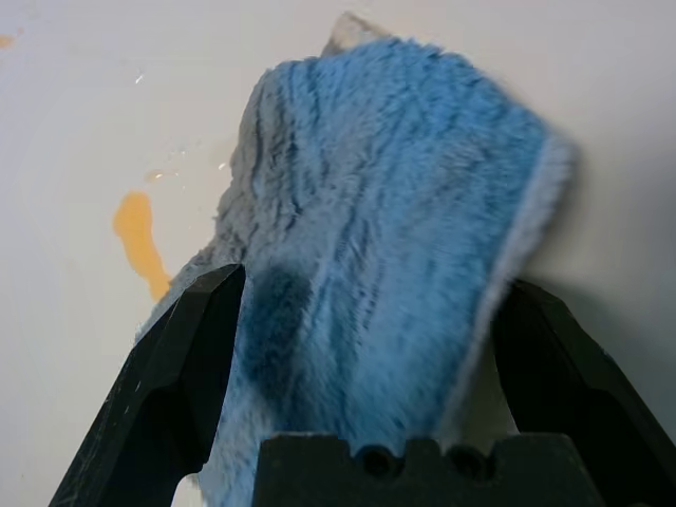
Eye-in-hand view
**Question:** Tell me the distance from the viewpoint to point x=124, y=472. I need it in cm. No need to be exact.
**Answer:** 6cm.

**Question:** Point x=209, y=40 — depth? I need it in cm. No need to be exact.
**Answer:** 18cm.

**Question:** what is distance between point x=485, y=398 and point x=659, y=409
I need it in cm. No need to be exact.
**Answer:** 4cm.

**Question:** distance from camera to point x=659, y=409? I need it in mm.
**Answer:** 101mm.

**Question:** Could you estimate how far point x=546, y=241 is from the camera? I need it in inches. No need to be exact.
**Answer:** 5in.

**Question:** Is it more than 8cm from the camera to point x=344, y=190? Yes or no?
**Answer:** Yes.

